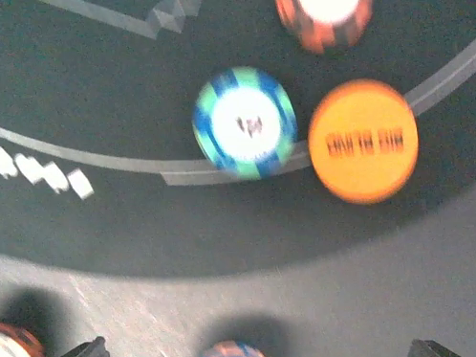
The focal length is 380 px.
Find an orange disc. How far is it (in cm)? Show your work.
Position in the image: (363, 140)
Endpoints: (363, 80), (363, 203)
Apparent span = 203 − 80 = 123 px
Actual span ≈ 5.4 cm
Distance from the camera = focal length × actual span / apparent span = 380 × 5.4 / 123 = 16.7 cm
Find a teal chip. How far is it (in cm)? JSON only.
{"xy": [245, 122], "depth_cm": 15.1}
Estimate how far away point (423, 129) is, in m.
0.170
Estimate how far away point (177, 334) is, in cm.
17.7
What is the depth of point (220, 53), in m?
0.156
